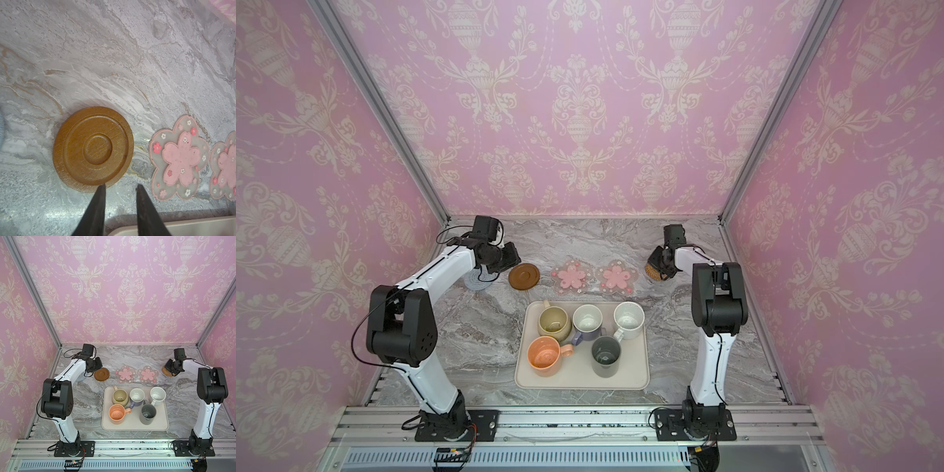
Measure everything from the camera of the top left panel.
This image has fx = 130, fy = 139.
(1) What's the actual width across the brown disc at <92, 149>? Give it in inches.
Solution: Somewhere near 4.3 inches.
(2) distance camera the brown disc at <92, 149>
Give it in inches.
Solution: 7.2 inches.
